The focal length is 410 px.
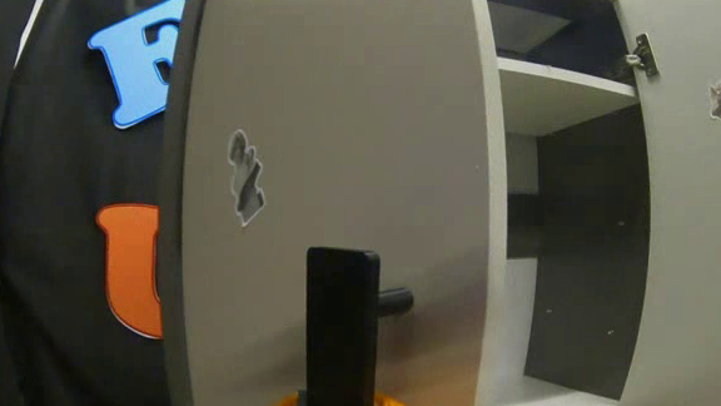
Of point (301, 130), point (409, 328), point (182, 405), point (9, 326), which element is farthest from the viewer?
point (9, 326)

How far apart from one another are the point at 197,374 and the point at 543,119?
0.527 m

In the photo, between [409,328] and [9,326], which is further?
[9,326]

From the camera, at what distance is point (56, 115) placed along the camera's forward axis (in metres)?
0.622

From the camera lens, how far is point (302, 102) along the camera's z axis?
0.191 metres

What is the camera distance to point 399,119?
15.3cm

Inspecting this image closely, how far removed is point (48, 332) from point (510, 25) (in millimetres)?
1009

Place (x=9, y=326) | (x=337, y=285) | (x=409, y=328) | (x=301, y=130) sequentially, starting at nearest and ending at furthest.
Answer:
(x=337, y=285) → (x=409, y=328) → (x=301, y=130) → (x=9, y=326)

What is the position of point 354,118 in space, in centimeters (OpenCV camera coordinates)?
(-0.2, -4.1, 16.7)

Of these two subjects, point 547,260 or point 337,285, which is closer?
point 337,285

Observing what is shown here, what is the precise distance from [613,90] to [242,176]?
0.393 m

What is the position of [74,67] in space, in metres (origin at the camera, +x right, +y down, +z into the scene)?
(-0.599, -0.338, 0.645)

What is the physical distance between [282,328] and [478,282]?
0.361ft

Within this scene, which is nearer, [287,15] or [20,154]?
[287,15]

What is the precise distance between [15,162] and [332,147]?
0.774 m

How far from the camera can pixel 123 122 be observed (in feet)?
2.240

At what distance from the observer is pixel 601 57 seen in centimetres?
41.6

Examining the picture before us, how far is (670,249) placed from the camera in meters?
0.327

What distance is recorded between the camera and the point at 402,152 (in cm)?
15.1

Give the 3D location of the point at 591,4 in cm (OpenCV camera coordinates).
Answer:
(29.7, -29.0, 39.1)

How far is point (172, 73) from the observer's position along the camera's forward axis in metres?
0.277

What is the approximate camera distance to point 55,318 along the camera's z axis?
58.0 cm

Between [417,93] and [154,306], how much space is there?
699 mm
